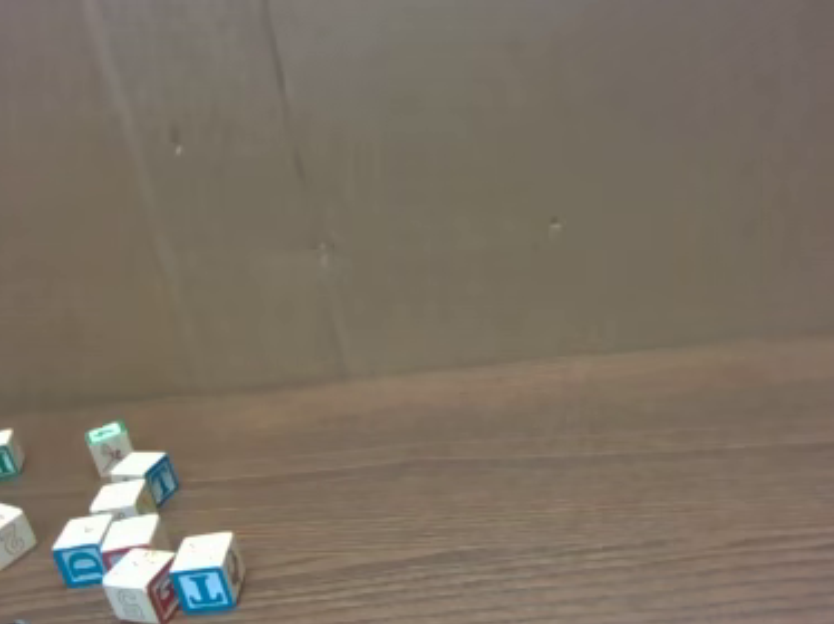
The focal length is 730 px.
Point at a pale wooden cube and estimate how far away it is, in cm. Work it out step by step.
Position in the image: (137, 580)
Edge pixels: (140, 549), (140, 622)
Size in the image = 622 - 549 = 73 px
Real size ~ 4.0 cm
Depth = focal length * real size / size in the image = 730 * 4.0 / 73 = 40.0 cm
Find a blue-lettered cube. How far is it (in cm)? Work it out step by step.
Position in the image: (206, 569)
Edge pixels: (204, 536), (212, 612)
Size in the image = sqrt((212 - 204)**2 + (612 - 536)**2) = 76 px
Real size ~ 4.1 cm
Depth = focal length * real size / size in the image = 730 * 4.1 / 76 = 39.4 cm
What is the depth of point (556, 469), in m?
0.461
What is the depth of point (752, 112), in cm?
51.4
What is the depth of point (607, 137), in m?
0.535
